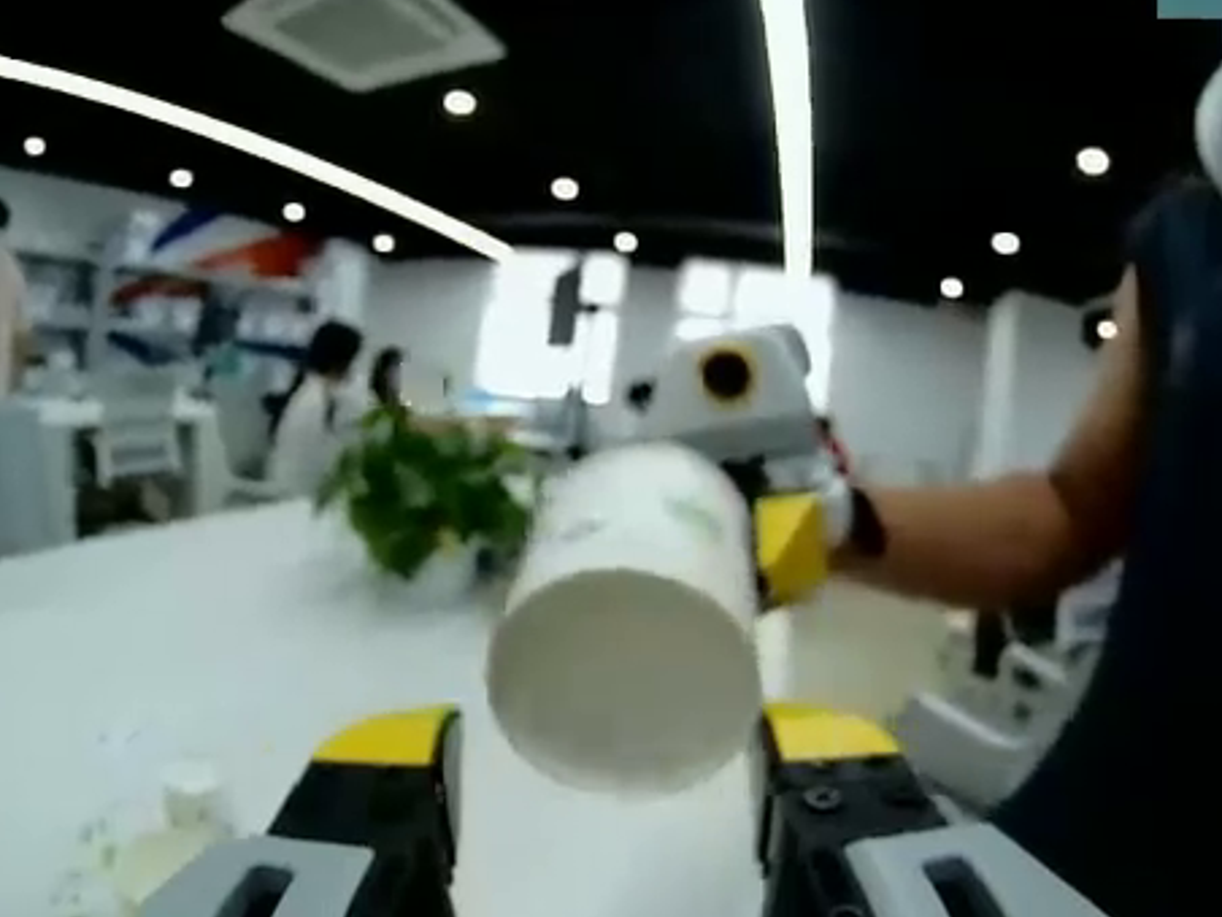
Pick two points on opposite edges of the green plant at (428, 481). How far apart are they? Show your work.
True size ≈ 24.3 cm
Opposite edges: (409, 576), (440, 425)
Size in pixels = √((440 - 409)² + (576 - 425)²) = 154 px
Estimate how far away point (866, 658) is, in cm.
264.8
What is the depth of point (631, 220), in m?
5.191
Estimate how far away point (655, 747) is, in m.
0.103
